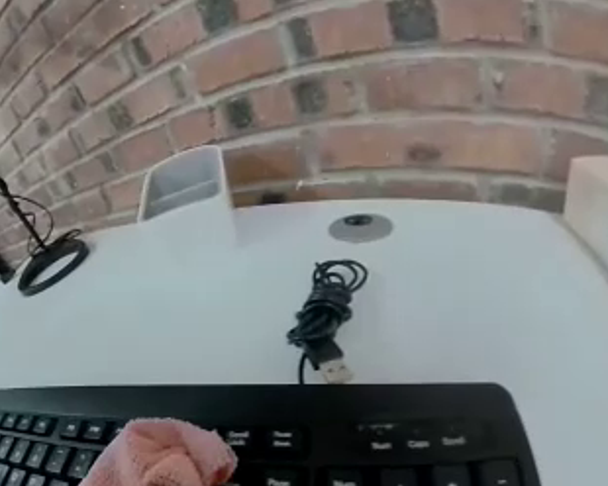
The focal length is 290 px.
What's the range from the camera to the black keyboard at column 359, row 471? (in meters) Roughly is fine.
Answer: 0.09 meters, roughly.
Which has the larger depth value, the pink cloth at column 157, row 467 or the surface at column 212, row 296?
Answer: The surface at column 212, row 296 is deeper.
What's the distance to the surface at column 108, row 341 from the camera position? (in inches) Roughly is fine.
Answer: It's 8 inches away.
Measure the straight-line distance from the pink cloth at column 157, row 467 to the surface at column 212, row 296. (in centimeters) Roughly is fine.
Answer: Around 17 centimeters, point to point.
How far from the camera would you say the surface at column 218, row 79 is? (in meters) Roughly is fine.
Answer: It's about 0.33 meters away.
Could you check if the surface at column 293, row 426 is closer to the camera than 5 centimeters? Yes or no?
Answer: No.
